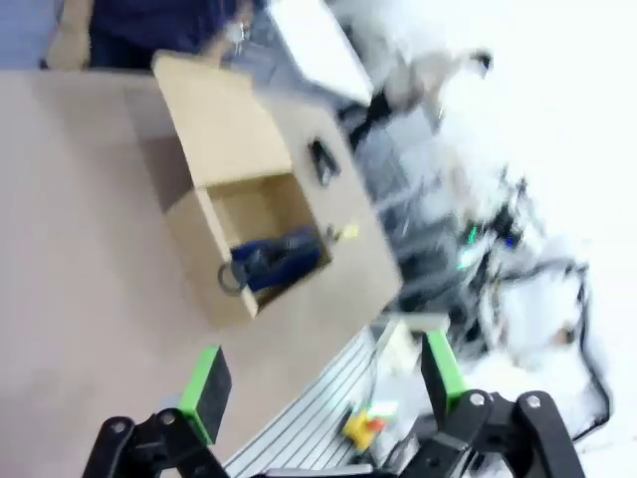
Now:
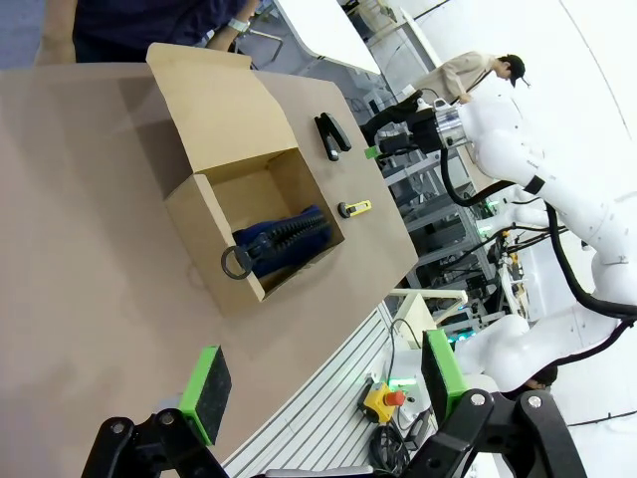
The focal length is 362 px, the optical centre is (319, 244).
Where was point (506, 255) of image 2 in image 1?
[487, 285]
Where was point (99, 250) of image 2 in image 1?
[98, 256]
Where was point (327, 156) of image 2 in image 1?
[319, 181]
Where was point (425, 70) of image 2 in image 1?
hidden
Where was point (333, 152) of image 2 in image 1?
[325, 177]
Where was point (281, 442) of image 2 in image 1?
[264, 459]
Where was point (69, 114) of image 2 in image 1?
[75, 119]
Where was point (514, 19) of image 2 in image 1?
[504, 53]
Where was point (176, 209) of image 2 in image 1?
[175, 222]
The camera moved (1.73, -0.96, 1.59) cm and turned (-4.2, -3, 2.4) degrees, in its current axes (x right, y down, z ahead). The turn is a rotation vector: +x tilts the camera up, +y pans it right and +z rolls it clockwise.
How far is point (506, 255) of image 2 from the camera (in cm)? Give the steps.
Match in image 1: (487, 285)
Lens distortion: too large to triangulate
Estimated depth: about 260.3 cm
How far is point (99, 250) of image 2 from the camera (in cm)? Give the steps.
Match in image 1: (98, 256)
Lens distortion: too large to triangulate
Estimated depth: about 37.8 cm
